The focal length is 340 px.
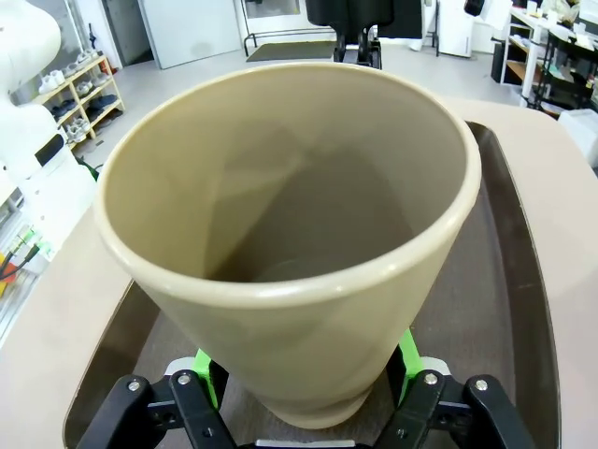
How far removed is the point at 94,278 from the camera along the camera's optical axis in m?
0.264

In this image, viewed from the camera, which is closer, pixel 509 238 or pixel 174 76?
pixel 509 238

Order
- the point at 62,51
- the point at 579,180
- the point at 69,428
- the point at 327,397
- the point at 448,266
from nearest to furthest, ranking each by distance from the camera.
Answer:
the point at 327,397 < the point at 69,428 < the point at 448,266 < the point at 579,180 < the point at 62,51

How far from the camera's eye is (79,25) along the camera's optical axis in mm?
2255

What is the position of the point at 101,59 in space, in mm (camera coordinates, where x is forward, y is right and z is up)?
(2355, -1788, 1538)

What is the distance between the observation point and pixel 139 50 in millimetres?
4184

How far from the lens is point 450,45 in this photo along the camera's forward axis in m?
2.839

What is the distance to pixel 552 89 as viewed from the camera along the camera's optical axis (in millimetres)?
1768

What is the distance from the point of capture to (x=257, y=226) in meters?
0.131

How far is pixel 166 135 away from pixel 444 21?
3583 millimetres

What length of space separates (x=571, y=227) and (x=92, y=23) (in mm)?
5310

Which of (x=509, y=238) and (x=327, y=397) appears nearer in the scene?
(x=327, y=397)

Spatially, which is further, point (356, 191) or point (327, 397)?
point (356, 191)

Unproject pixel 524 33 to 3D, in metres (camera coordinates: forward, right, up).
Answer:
(1.984, 1.798, 1.620)

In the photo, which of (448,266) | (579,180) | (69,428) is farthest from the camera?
(579,180)

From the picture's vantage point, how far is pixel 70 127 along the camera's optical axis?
7.416 ft

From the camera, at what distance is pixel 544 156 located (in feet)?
1.018

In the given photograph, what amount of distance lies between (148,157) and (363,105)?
0.214 feet

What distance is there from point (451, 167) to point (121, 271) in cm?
27.8

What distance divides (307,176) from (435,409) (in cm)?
8.9

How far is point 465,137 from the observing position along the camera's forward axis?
68 millimetres

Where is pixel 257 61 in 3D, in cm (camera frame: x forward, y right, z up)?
(313.6, -46.5, 174.8)

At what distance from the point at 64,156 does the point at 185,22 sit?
368.5 cm
